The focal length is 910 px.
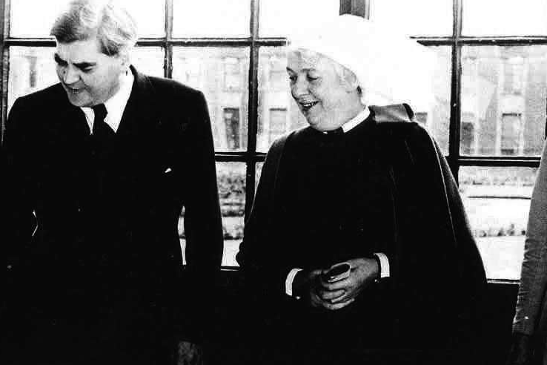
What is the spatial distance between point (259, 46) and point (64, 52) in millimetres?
1005

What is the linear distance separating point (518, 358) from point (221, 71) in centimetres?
164

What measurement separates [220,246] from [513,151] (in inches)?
48.5

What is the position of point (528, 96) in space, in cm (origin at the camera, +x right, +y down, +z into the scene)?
(96, -33, 345)

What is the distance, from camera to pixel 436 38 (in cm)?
351

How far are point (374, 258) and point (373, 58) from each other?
1.99ft

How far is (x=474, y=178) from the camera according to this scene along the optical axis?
138 inches

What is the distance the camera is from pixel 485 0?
350 centimetres

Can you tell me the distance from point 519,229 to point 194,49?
1478mm

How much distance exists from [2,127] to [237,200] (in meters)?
1.06

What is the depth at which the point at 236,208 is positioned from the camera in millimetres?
3702

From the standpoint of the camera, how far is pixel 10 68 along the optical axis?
3889 millimetres

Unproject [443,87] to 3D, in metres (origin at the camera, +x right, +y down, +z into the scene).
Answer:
(0.65, -0.36, 3.52)

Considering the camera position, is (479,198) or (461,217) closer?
(461,217)

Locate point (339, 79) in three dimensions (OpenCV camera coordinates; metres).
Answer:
(0.20, -0.31, 2.74)

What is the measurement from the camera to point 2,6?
12.7 ft

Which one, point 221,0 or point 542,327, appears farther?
point 221,0

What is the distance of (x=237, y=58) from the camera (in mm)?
3692

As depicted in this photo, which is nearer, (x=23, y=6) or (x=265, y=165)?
(x=265, y=165)

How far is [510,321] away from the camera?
3418 mm

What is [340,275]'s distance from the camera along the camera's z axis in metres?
2.65
